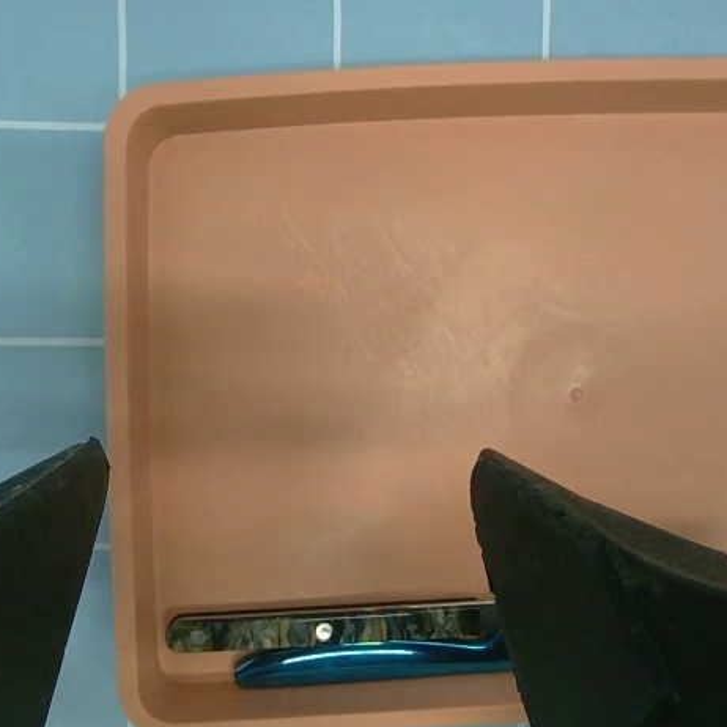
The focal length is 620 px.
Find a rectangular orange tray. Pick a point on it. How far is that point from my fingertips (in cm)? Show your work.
Where the fingertips would meet: at (284, 460), depth ≈ 14.9 cm
Rectangular orange tray: at (397, 315), depth ≈ 22.7 cm
Ahead = object depth − fingertip depth = 22.7 − 14.9 = 7.8 cm
Right of the fingertips ≈ 4.0 cm
Down from the fingertips ≈ -4.3 cm
Distance = √(ahead² + right² + down²) = √(7.8² + 4.0² + (-4.3)²) = 9.8 cm
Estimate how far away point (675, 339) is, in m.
0.23
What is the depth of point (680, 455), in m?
0.23
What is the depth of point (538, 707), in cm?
10.8
